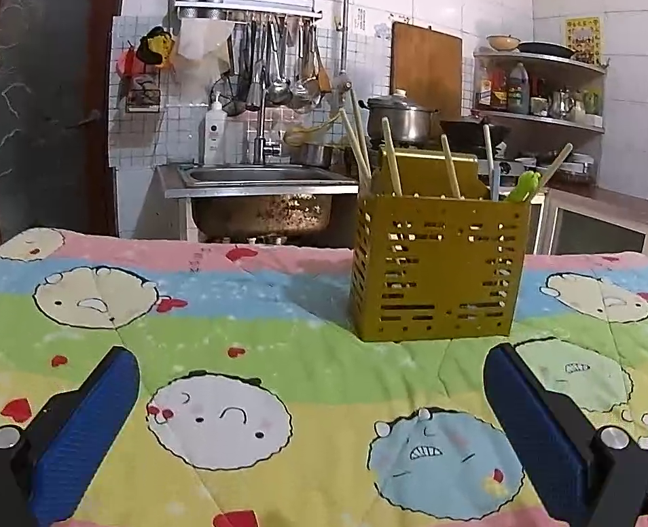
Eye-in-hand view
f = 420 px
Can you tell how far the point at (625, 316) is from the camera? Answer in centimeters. Roughly 39.0 centimeters.
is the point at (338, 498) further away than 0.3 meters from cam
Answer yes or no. no
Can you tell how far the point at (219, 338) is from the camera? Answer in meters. About 0.344 meters from the camera.
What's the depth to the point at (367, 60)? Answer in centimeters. I'd say 170.1 centimeters.
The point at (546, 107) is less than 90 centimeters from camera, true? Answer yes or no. no
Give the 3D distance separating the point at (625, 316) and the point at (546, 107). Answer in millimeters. 1844 millimeters or so.
